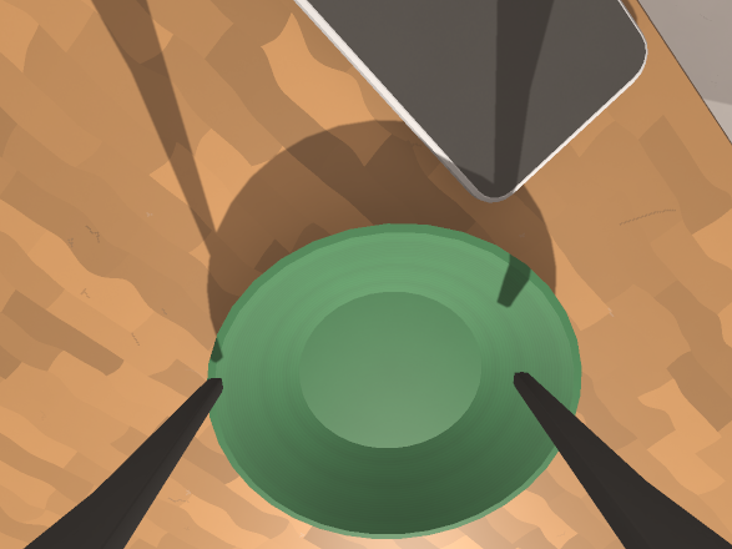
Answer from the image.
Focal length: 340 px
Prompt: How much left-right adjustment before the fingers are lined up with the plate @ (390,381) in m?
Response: Right 0.011 m.

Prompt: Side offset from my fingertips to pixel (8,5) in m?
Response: Left 0.120 m.

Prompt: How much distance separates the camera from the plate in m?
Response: About 0.155 m.

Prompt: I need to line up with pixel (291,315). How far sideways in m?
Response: Left 0.031 m.

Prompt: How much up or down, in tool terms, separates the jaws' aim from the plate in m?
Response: Down 0.019 m.

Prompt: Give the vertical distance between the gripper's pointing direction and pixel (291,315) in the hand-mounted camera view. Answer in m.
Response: Up 0.018 m.

